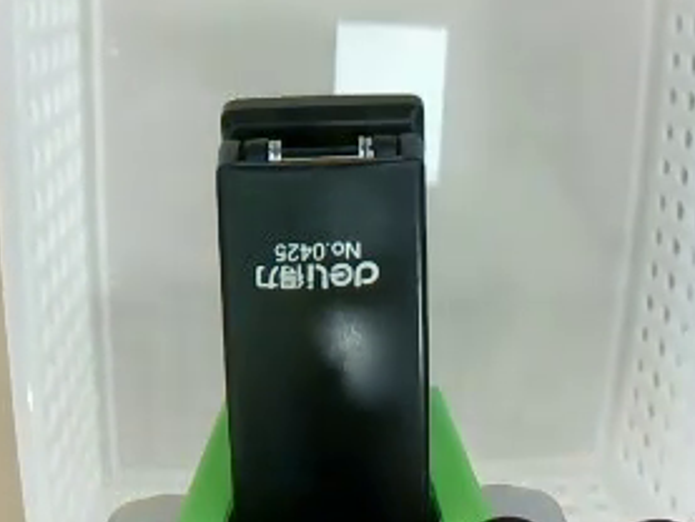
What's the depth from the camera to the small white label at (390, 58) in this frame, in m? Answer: That's 0.283 m.
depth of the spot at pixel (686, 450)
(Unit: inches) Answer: It's about 11.4 in away.
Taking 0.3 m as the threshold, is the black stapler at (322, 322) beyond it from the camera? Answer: no
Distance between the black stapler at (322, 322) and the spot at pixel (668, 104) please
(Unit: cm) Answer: Looks like 21.6 cm.
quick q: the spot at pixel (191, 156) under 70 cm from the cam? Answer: yes
